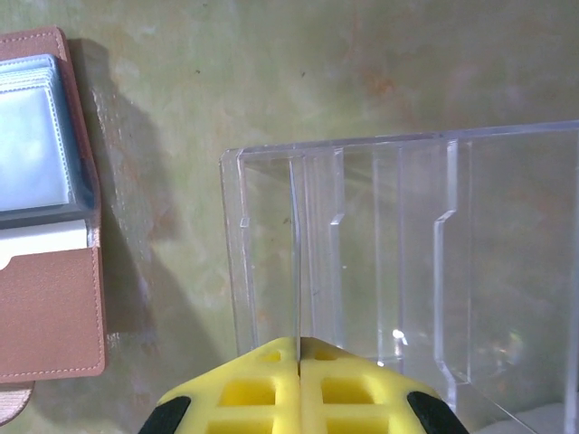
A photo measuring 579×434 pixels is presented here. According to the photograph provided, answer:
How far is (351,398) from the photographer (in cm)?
7.2

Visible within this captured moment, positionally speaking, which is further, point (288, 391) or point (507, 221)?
point (507, 221)

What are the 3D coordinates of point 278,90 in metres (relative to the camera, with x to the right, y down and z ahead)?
(-0.006, -0.057, 0.158)

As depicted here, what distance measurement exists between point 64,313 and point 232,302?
7.7cm

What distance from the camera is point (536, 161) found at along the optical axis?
15.5 centimetres

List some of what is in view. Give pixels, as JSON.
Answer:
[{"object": "clear tray", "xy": [507, 271]}]

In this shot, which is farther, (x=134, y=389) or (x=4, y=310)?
(x=134, y=389)

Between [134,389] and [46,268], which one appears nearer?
[46,268]

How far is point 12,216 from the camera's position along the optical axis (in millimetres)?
160

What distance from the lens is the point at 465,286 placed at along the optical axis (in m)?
0.164

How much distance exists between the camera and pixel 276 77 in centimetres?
15.7

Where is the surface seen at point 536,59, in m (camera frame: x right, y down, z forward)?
(0.105, -0.068, 0.149)

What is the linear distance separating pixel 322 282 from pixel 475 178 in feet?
0.275

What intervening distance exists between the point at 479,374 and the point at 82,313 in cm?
19.1

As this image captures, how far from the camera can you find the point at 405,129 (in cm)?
15.7

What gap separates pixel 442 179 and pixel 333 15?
87 millimetres

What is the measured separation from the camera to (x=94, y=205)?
16.8 cm

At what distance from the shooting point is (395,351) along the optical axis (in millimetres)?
170
